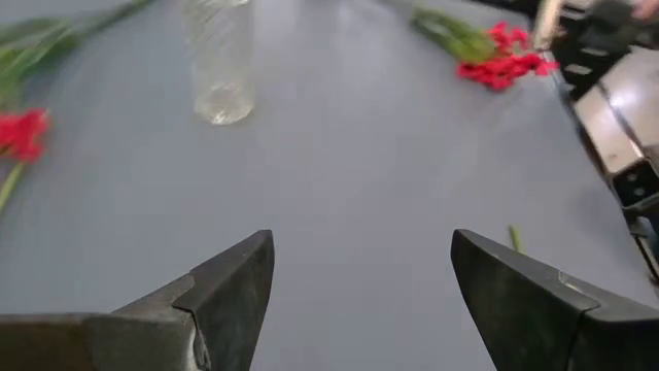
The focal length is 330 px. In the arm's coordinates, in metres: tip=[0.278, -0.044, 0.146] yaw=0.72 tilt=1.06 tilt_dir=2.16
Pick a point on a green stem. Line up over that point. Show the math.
Green stem: at (12, 178)
Going straight down, the gripper lands at: (298, 355)
Error right in the image ≈ -0.219 m
Error up in the image ≈ 0.105 m
Image right, in the arm's axes = (cos(yaw), sin(yaw)) = (cos(0.72), sin(0.72)) = (0.752, 0.659)
Image up, in the arm's axes = (-sin(yaw), cos(yaw)) = (-0.659, 0.752)
Move = error right * image right + error up * image up = -0.219 * (0.752, 0.659) + 0.105 * (-0.659, 0.752) = (-0.234, -0.065) m
New position = tip + move = (0.278, -0.044) + (-0.234, -0.065) = (0.044, -0.109) m
Distance to move = sqrt((-0.234)^2 + (-0.065)^2) = 0.243 m
Lined up to begin with (within 0.02 m)? 0.243 >= 0.02, so no
